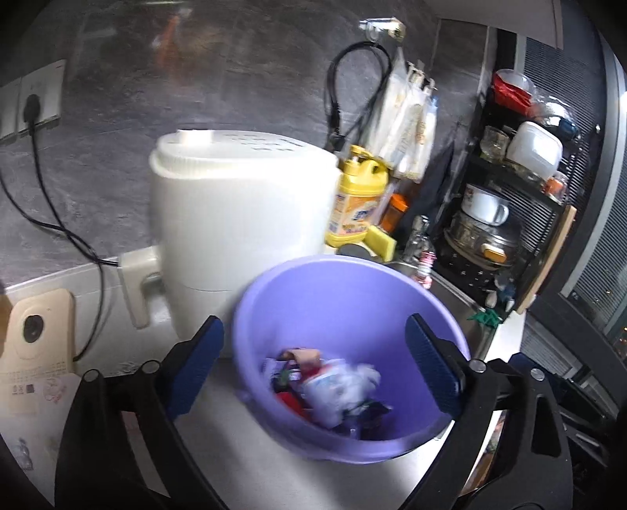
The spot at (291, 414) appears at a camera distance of eleven centimetres.
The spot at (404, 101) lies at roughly forty-five centimetres from the camera.
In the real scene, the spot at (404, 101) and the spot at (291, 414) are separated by sixty centimetres, point to point.
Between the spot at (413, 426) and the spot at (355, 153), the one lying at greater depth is the spot at (355, 153).
